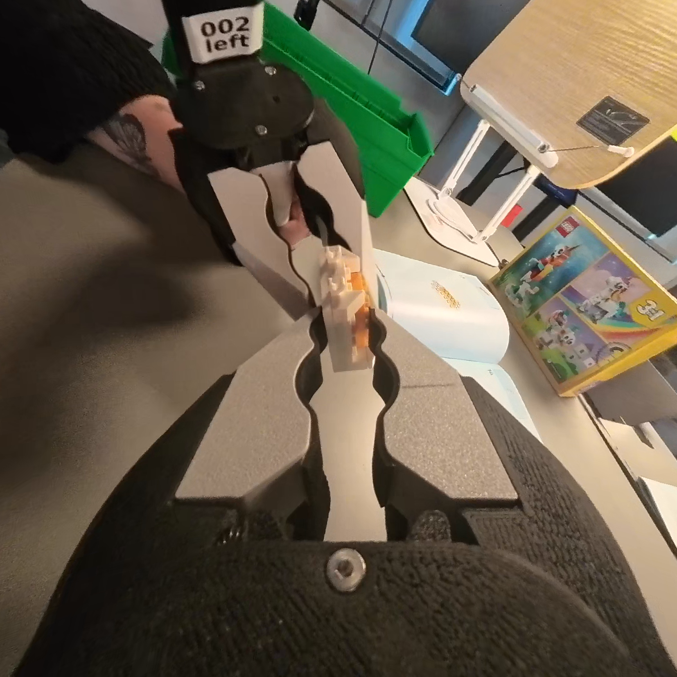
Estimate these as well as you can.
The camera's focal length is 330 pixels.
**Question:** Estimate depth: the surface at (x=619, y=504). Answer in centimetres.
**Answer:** 31.0

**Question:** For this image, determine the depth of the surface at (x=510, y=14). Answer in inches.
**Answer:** 43.2

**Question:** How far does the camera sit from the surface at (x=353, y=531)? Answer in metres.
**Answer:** 0.178

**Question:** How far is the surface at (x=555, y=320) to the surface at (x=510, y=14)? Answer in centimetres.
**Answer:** 131.4

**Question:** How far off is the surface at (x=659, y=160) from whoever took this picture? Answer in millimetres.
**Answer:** 1440

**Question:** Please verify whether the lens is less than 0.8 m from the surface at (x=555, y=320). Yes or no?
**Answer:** yes

